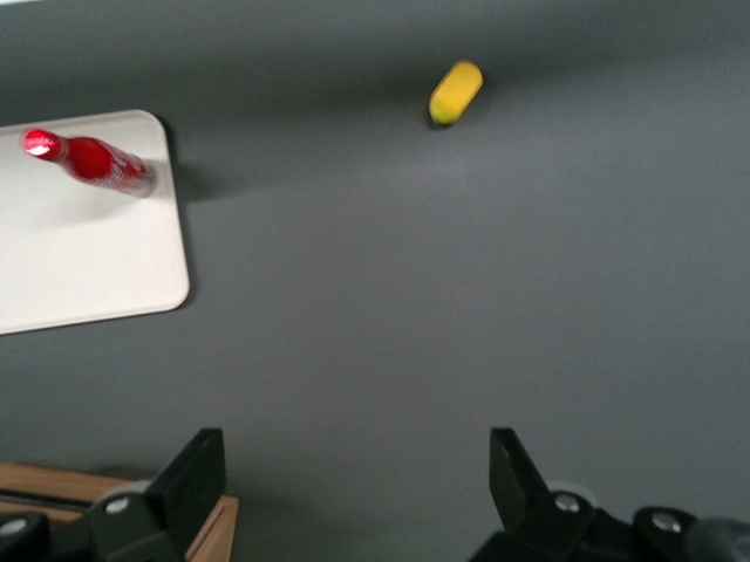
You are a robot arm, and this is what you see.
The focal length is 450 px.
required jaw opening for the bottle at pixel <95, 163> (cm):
4.7
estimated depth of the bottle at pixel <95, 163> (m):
0.468
